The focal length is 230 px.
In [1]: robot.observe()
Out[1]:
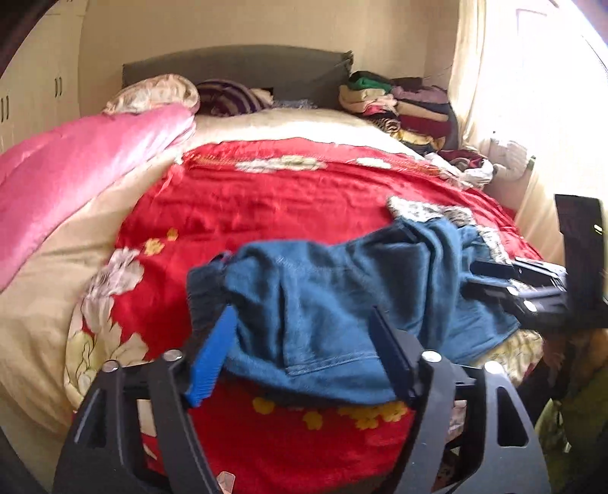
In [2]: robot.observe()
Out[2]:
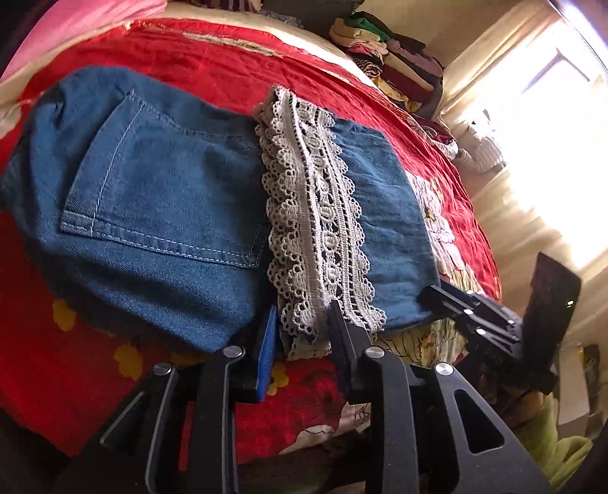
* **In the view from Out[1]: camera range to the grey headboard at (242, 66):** 1.476 m.
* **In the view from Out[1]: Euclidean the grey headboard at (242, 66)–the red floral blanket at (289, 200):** 1.900 m.
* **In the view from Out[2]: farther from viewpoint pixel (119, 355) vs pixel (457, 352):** Pixel (457, 352).
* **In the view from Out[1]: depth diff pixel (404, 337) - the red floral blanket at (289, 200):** -0.293 m.
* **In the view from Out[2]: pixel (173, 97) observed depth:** 0.117 m.
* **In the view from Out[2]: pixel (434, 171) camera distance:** 0.380 m.
